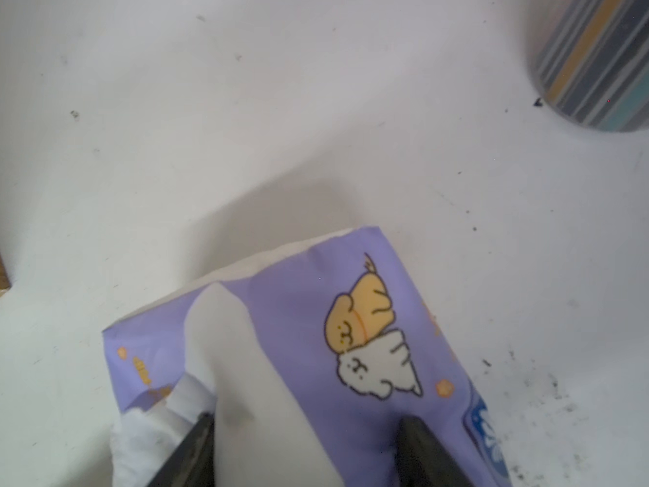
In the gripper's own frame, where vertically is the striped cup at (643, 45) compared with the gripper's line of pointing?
up: 9.5 centimeters
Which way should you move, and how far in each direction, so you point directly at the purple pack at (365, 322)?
right: 1.7 centimeters and up: 3.1 centimeters
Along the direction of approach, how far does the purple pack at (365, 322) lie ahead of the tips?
0.9 centimeters
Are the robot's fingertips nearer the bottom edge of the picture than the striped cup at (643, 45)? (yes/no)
yes
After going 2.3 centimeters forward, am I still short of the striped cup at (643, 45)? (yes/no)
yes
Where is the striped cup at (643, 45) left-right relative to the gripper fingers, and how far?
right: 10.5 centimeters
